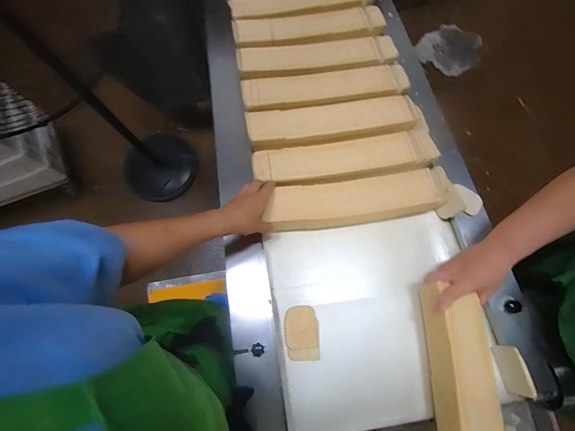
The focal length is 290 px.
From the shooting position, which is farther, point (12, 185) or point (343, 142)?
point (12, 185)

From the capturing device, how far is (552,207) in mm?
439

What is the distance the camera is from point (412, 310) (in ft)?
1.77

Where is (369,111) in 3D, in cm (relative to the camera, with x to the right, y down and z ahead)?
(18.4, -23.2, 64.8)

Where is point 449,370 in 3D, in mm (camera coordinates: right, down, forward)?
(254, 241, 452)

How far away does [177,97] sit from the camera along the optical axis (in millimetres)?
1494

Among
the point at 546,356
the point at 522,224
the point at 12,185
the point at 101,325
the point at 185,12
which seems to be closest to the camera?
the point at 101,325

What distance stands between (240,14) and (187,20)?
575 millimetres

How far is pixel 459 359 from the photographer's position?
0.45 metres

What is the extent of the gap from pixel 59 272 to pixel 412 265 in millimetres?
557

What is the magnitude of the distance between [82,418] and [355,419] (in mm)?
461

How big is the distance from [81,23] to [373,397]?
4.248 ft

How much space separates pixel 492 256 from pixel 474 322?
0.362ft

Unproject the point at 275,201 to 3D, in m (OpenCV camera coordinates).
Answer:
(-0.023, -0.029, 0.578)

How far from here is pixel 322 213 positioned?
575 mm

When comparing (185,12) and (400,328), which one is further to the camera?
(185,12)

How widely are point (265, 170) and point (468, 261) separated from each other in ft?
1.33

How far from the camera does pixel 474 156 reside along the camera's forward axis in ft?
5.64

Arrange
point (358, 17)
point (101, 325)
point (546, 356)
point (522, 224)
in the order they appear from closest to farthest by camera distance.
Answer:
point (101, 325) < point (522, 224) < point (546, 356) < point (358, 17)

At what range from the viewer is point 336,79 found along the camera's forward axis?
2.301 feet

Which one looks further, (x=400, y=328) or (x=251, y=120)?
(x=251, y=120)

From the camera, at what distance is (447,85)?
1.89m

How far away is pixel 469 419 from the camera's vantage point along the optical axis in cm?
43.3
